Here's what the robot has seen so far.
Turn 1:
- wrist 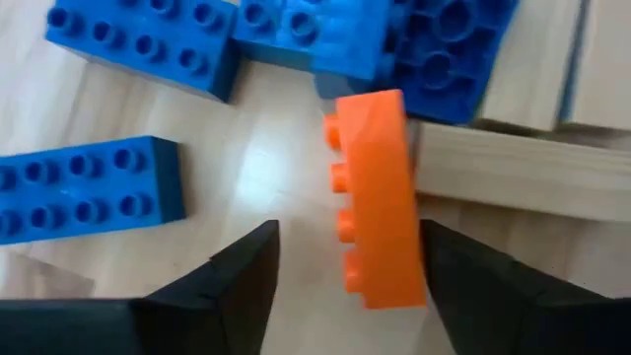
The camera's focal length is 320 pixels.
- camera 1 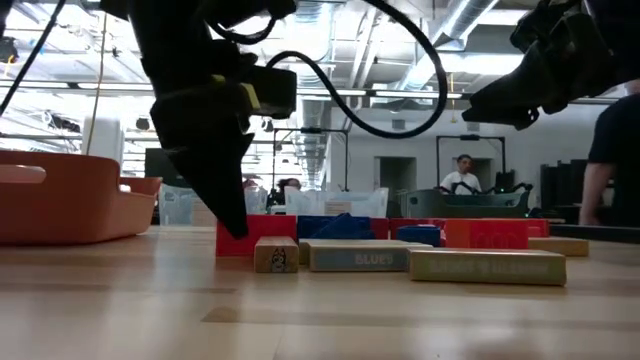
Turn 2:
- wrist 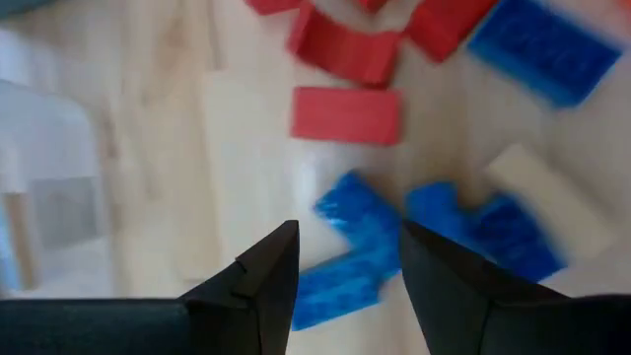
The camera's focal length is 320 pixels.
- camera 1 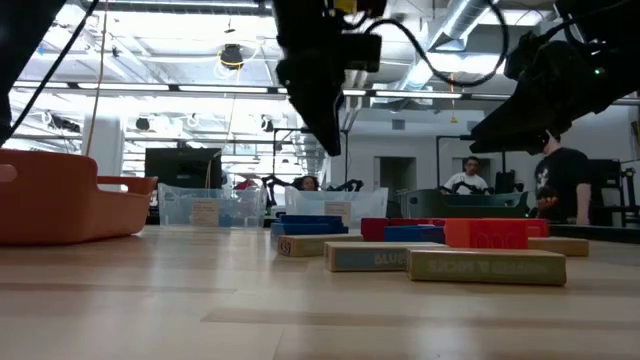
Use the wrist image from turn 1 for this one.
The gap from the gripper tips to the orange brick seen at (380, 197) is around 0.025 m.
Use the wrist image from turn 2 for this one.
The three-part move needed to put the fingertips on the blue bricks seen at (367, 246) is 0.019 m right, 0.048 m down and 0.072 m forward.
